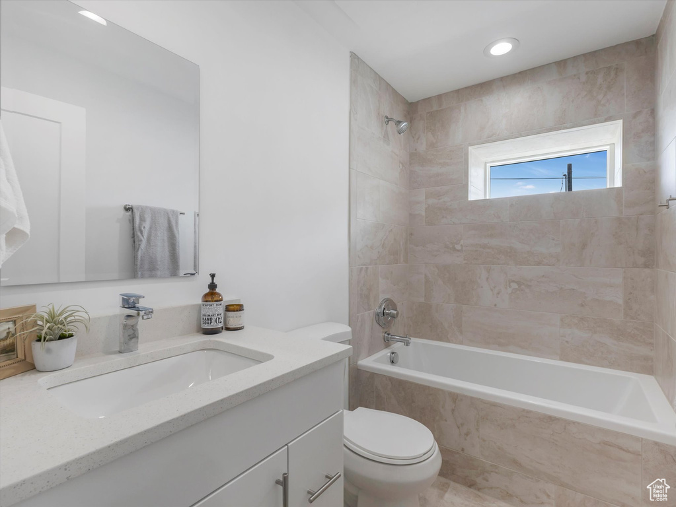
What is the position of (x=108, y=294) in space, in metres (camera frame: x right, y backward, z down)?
(-0.72, -1.11, 0.13)

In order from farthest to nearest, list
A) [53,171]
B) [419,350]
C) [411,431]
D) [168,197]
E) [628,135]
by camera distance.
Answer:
[419,350]
[628,135]
[411,431]
[168,197]
[53,171]

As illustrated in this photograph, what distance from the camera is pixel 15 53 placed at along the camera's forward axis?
939 mm

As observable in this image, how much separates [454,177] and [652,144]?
3.85 feet

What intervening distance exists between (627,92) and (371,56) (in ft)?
5.25

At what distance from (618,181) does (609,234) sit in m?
0.36

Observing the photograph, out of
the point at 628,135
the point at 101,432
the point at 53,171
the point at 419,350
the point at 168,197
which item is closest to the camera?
the point at 101,432

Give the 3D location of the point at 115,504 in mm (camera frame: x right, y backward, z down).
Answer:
(-368, -588, 415)

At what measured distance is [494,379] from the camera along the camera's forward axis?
251 centimetres

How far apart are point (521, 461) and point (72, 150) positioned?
2319mm

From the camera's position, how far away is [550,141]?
8.39 feet

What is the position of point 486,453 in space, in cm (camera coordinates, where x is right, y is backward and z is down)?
(80, -191, 108)

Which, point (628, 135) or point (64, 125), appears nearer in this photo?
point (64, 125)

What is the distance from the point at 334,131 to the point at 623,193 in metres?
1.82

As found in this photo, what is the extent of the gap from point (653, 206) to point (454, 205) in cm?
118

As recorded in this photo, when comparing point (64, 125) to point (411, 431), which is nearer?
point (64, 125)

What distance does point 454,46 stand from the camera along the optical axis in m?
2.23

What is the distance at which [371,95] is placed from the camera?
98.4 inches

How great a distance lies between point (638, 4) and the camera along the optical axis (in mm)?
1847

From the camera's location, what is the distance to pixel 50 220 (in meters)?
1.00

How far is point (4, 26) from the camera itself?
3.03 ft

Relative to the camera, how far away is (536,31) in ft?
6.79
